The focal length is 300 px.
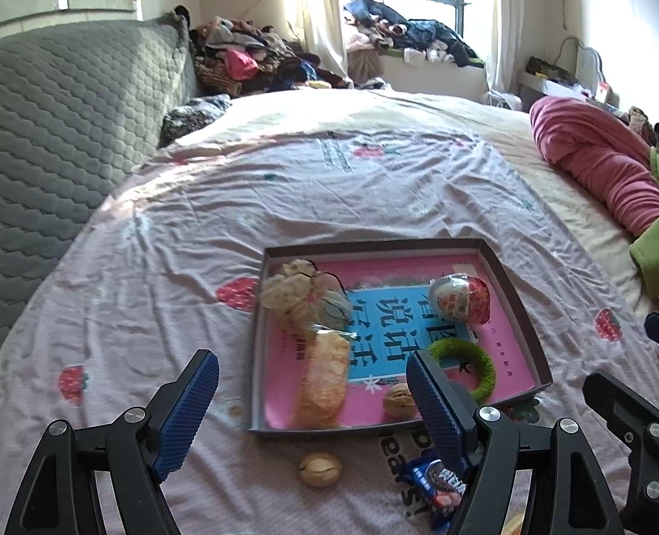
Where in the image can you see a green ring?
(484, 368)

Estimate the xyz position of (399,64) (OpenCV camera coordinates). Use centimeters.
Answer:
(60.5, -165.7, 198.2)

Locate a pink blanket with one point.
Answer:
(600, 166)

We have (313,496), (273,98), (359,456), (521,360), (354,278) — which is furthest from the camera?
(273,98)

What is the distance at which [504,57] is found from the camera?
6.248 feet

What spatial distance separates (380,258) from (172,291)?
0.290m

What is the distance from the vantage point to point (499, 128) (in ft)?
2.911

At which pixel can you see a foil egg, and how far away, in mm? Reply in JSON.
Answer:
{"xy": [460, 299], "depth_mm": 303}

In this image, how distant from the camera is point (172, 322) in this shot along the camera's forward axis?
0.330m

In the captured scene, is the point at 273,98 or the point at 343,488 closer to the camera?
the point at 343,488

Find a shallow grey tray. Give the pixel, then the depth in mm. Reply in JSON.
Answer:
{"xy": [373, 246], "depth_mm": 403}

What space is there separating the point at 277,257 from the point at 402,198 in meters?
0.245

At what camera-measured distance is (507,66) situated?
76.95 inches

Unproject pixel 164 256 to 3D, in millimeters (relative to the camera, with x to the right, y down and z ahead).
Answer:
(-257, -18, 414)

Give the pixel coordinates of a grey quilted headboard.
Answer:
[31,137]

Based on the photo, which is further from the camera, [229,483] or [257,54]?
[257,54]

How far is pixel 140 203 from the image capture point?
52.4 centimetres

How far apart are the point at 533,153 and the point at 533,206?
41.6 cm

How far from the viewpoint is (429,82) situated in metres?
2.084

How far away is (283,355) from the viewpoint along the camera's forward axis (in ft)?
0.998

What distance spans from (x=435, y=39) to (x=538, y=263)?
265.8 cm

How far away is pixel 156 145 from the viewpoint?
883 mm

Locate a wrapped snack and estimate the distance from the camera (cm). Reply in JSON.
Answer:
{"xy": [325, 378], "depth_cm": 26.0}
